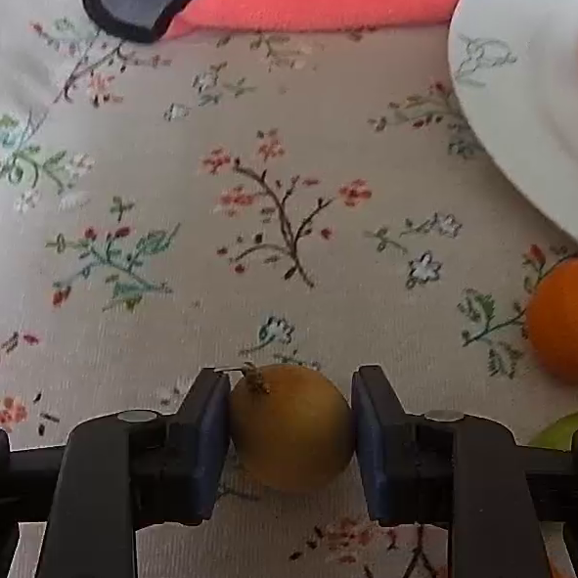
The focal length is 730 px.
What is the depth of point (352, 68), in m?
0.272
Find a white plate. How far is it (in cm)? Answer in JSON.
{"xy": [537, 110], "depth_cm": 23.7}
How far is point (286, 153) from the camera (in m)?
0.239
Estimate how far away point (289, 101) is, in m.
0.257
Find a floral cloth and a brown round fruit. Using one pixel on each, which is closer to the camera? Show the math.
Floral cloth: at (31, 219), depth ≈ 22.3 cm
Brown round fruit: at (292, 436), depth ≈ 13.3 cm
Depths: 13.3 < 22.3
Closer: brown round fruit
